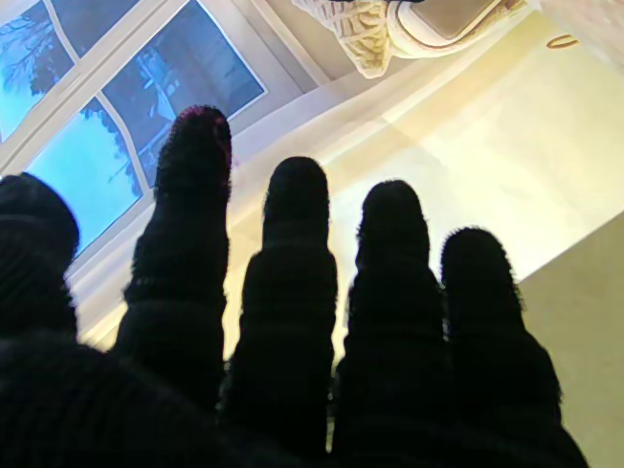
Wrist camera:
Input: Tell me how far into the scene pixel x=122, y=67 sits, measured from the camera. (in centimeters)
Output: around 76.0 centimeters
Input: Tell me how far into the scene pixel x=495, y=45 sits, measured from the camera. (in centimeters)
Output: around 61.8 centimeters
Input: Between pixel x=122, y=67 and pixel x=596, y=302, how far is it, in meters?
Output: around 0.745 meters
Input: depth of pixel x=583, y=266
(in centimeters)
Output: around 19.0 centimeters
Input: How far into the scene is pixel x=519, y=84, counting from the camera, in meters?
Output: around 0.597 meters
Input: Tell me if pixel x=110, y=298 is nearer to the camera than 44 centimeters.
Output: nope
